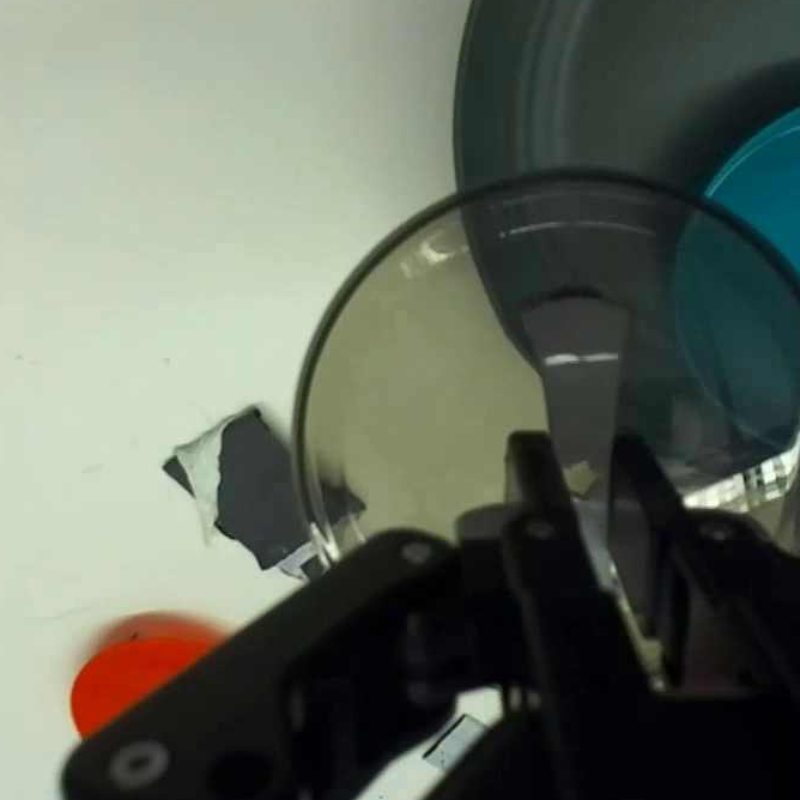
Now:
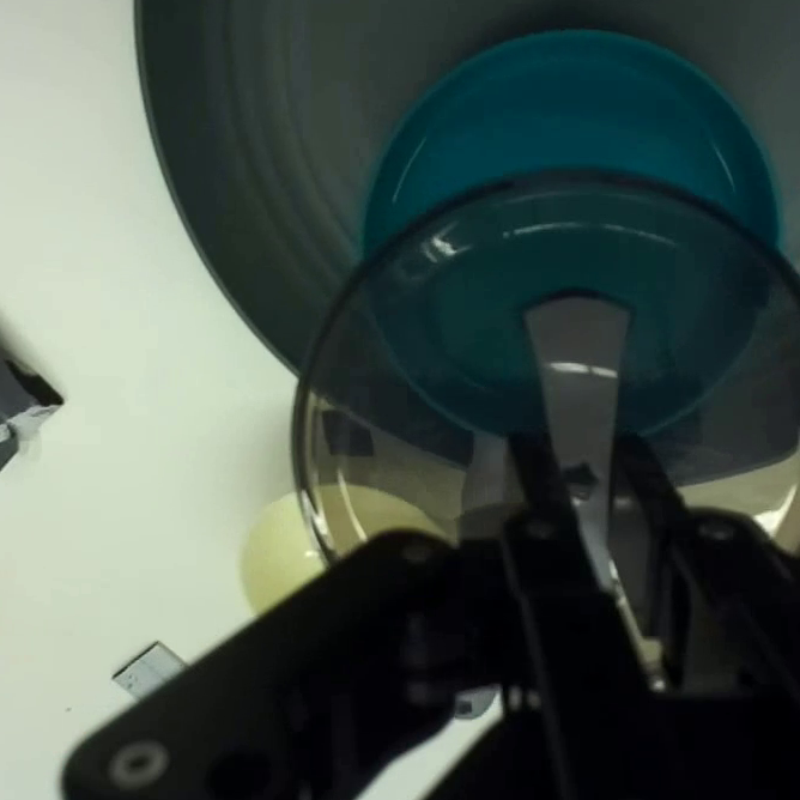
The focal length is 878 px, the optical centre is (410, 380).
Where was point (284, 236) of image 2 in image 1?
hidden
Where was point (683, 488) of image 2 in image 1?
moved
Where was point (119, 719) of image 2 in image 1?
on the gripper
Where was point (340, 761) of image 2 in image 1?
on the gripper
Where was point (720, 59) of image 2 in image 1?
out of view
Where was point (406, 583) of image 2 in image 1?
on the gripper
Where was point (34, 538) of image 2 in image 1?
hidden
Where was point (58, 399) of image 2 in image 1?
[360, 506]
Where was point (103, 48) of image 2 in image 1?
[385, 191]
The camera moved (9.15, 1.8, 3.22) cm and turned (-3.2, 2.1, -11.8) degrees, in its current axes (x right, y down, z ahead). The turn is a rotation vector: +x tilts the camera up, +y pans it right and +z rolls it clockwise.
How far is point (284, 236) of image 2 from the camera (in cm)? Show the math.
Match in image 1: hidden, so can't triangulate
Depth ≈ 27.6 cm
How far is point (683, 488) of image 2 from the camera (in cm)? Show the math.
Match in image 1: it moved, so can't triangulate
Depth ≈ 17.6 cm
